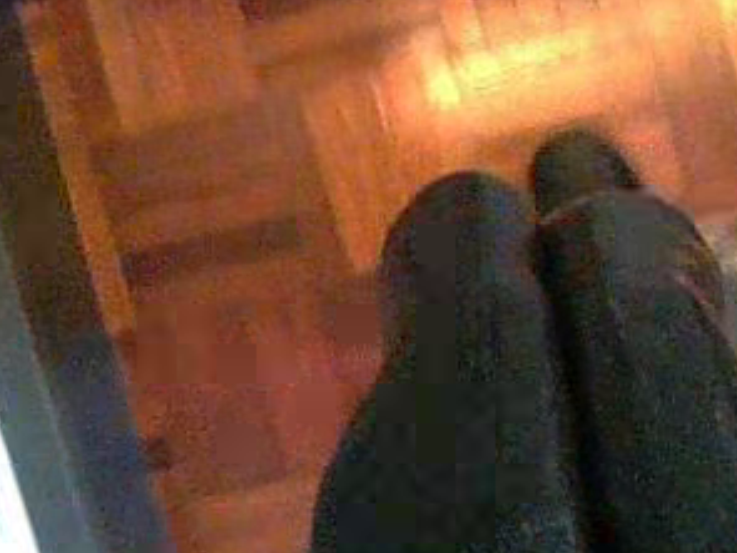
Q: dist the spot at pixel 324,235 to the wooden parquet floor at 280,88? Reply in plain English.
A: Straight-line distance, the spot at pixel 324,235 to the wooden parquet floor at 280,88: 10.2cm.
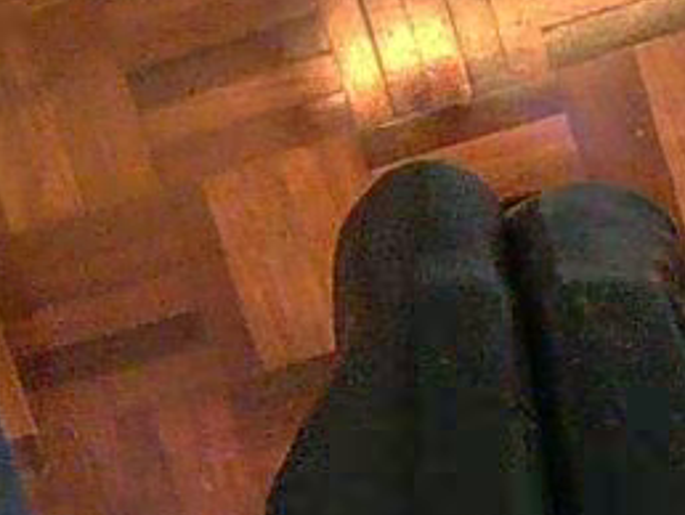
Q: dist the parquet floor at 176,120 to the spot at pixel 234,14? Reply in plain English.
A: Straight-line distance, the parquet floor at 176,120 to the spot at pixel 234,14: 7.5cm.
